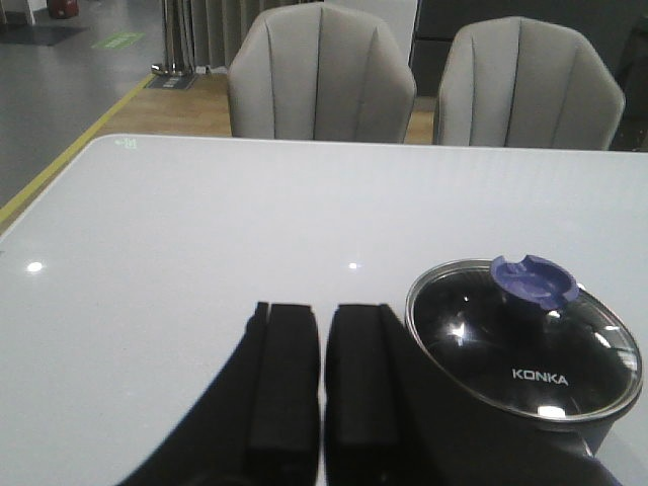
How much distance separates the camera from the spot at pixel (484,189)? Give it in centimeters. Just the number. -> 78.7
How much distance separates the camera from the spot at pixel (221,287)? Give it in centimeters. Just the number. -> 54.5
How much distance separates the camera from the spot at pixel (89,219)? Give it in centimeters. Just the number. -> 64.1
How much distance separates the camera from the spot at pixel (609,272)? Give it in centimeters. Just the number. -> 61.3
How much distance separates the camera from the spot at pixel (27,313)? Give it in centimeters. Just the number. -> 49.1
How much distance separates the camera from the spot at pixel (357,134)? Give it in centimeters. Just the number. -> 136.1
